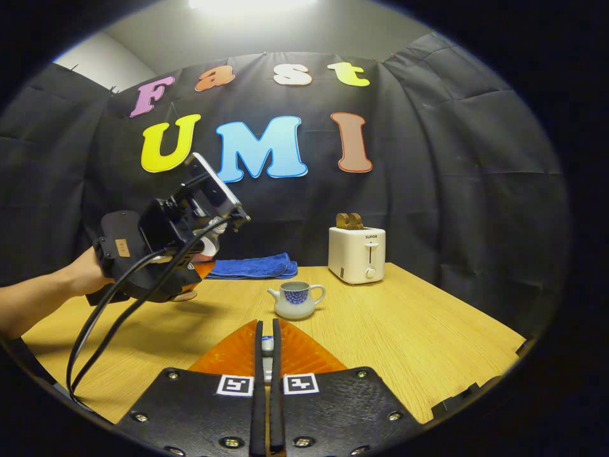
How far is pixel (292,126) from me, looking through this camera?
72.6 cm

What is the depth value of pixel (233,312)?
36.7 cm

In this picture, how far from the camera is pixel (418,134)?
71.3 cm

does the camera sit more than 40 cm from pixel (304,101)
Yes

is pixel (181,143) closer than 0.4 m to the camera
No

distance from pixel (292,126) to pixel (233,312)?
76.5 cm

